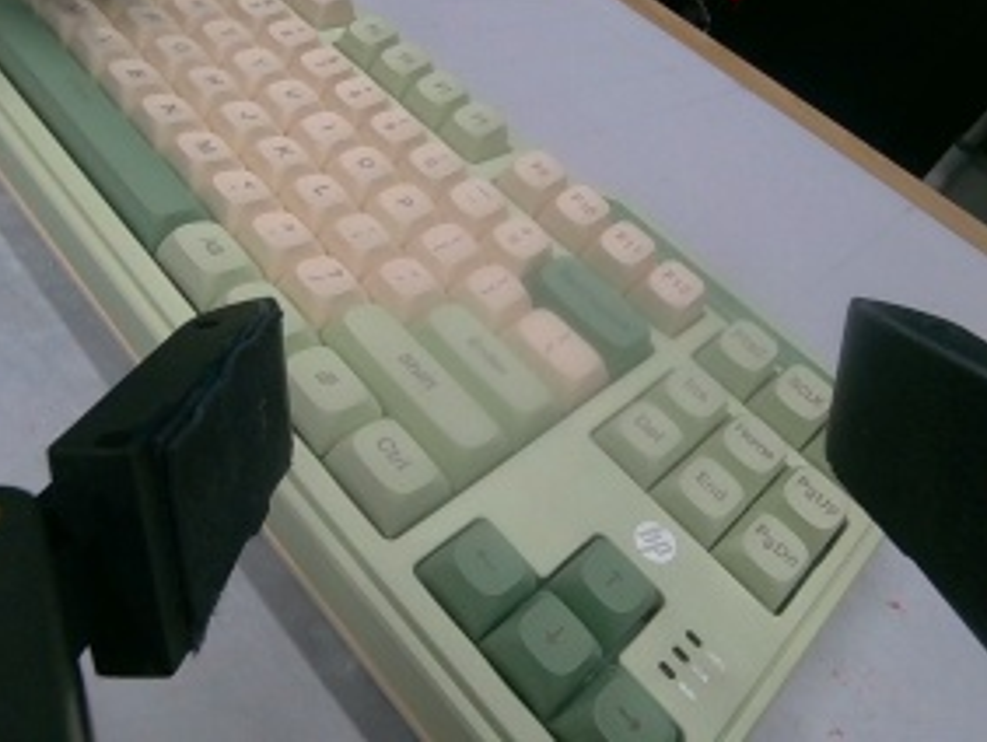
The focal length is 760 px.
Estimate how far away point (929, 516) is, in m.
0.083
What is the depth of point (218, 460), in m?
0.078
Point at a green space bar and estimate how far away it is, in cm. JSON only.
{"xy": [138, 180], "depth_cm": 19.3}
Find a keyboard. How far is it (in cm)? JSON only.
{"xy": [575, 540], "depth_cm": 16.4}
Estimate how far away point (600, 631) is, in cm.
14.9
